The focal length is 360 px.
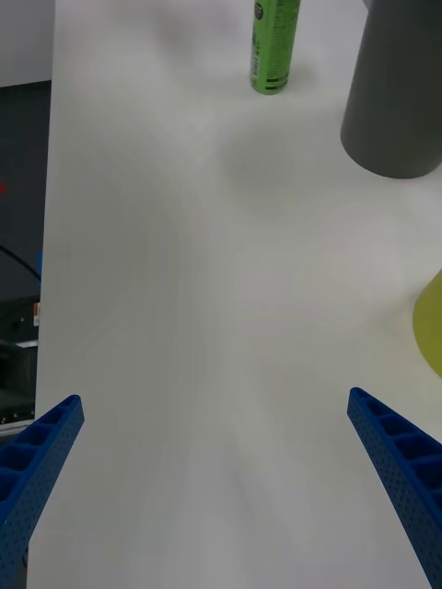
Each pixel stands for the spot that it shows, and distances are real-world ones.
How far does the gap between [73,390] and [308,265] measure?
0.951ft

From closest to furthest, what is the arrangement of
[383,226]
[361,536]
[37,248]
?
[361,536]
[383,226]
[37,248]

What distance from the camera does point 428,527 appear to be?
11.5cm

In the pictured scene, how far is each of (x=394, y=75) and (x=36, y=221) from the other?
1.588 m

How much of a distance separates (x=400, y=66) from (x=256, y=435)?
39.9cm

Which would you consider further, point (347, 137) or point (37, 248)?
point (37, 248)

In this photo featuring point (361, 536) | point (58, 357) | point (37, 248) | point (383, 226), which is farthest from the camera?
point (37, 248)

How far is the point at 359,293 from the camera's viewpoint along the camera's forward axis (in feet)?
1.355

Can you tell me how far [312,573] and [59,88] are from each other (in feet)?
2.277

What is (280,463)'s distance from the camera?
1.101 ft

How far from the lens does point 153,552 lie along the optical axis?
303 millimetres

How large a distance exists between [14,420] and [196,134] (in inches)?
22.72

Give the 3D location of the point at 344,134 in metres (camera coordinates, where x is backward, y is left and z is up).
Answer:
(-0.504, -0.179, 0.228)

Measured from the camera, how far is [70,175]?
18.53 inches

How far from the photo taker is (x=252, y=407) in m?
0.355

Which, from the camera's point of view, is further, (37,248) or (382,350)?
(37,248)

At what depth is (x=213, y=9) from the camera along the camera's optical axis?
65.3 cm

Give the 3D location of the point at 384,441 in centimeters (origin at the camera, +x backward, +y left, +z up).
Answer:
(-14.7, -6.9, -5.9)

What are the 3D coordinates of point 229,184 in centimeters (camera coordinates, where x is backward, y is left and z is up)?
(-47.6, -1.6, 14.8)

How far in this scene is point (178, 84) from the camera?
1.851 ft

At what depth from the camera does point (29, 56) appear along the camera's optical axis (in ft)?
5.697

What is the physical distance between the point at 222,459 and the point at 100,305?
202 millimetres

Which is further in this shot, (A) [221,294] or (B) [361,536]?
(A) [221,294]
